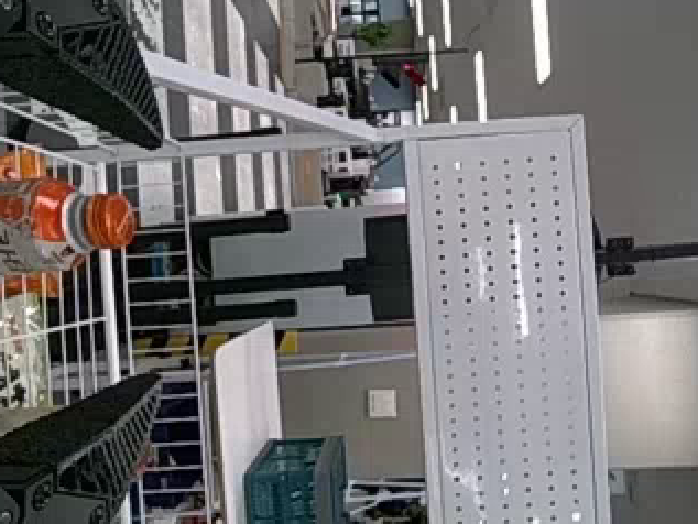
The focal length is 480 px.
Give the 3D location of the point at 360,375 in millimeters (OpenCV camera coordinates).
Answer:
(50, 517, 2176)

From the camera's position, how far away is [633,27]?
8.648ft

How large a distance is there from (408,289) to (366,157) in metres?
6.86

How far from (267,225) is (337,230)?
0.53m

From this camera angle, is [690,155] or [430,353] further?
[690,155]

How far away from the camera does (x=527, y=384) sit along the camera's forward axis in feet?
1.67

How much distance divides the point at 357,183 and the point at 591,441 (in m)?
7.77

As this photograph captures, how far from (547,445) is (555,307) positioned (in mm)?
149

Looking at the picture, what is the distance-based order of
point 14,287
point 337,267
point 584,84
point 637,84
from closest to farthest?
point 14,287, point 337,267, point 637,84, point 584,84

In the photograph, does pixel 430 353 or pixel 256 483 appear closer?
pixel 430 353

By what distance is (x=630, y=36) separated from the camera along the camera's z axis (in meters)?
2.65

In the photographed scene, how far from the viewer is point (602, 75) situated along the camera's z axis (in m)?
2.96

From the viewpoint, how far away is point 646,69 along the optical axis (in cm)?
252.2

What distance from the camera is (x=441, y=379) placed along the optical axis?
1.676 ft

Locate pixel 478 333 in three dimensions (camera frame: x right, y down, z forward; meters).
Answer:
(0.138, 0.076, 0.509)

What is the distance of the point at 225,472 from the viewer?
1.19 metres

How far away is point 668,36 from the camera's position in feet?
7.72

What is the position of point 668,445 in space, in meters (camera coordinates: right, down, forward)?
(1.385, 0.799, 2.054)

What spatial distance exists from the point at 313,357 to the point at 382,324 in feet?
1.12

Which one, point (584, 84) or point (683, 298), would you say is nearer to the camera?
point (683, 298)

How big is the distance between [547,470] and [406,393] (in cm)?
168.9

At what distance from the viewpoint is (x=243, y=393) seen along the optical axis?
4.459ft

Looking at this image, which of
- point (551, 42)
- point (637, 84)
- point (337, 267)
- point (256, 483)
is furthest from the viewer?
point (551, 42)
